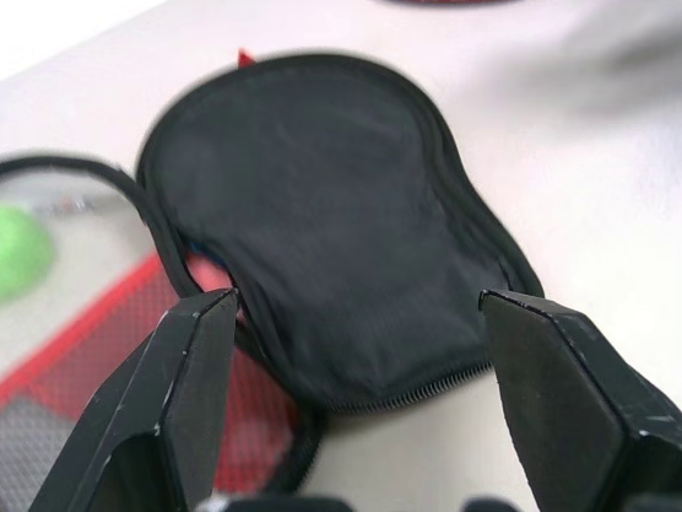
Work out how far pixel (33, 349) is from the camera's viewpoint. Measure in meters. Number only.
Answer:
0.199
I'd like the distance from the camera to pixel (120, 49). Measure in meters. Number only.
Answer:
0.399
does pixel (662, 494) sit further than 0.031 meters away from the lens
Answer:
Yes.
how far away is pixel (326, 248) from the camera in this shot
Measure in meters. Number only.
Answer:
0.213
Please tell me the depth of pixel (428, 22) as seen from the camera. Measure in meters. Number only.
Answer:
0.370
How far is pixel (386, 211) from me, looking through this camera (meters)? Number only.
Answer:
0.224
the depth at pixel (307, 253) (meters)? Number only.
Answer:
0.211
